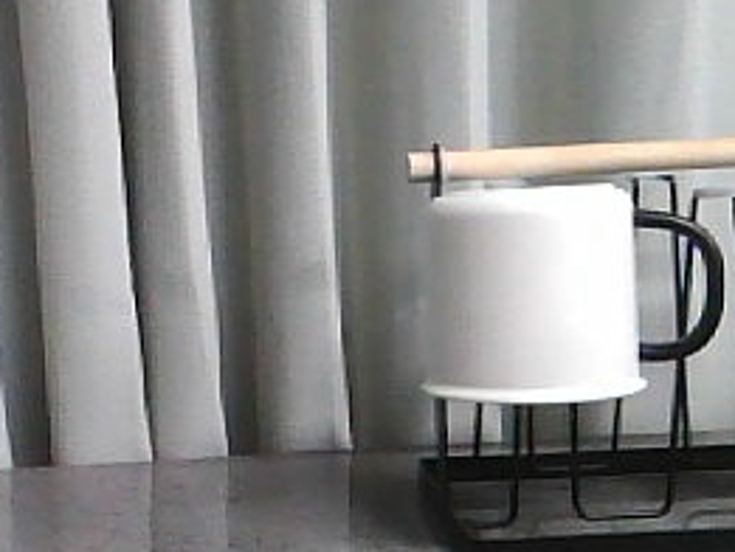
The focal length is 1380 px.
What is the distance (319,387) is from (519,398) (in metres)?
0.243

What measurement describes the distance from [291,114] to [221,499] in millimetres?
221

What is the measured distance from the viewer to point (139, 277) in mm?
783

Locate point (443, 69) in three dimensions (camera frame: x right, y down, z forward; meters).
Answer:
(0.042, -0.116, 0.790)

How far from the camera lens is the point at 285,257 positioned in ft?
2.604

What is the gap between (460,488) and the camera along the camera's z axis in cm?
70.1

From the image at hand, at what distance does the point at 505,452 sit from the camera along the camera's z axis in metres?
0.732

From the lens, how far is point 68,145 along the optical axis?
74.8cm

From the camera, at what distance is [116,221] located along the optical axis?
0.767m

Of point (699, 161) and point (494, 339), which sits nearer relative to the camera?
point (494, 339)

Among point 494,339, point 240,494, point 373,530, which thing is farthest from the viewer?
point 240,494

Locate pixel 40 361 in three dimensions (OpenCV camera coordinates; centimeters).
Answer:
(-19.1, 5.0, 79.4)

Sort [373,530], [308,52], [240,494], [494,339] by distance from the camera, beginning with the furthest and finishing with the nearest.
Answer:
[308,52], [240,494], [373,530], [494,339]

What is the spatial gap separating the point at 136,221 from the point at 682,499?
329 millimetres

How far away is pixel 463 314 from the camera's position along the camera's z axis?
0.596 m

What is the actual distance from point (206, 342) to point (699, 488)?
0.279m

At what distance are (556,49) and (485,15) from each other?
0.051m

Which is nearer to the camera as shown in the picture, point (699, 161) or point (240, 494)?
point (699, 161)

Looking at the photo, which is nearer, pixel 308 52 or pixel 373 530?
pixel 373 530

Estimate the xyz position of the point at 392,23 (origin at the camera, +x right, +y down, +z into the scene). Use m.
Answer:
(0.014, -0.142, 0.792)

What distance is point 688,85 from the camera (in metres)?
0.803

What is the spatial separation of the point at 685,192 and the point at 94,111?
312 mm

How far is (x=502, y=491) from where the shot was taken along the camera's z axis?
69.4 cm
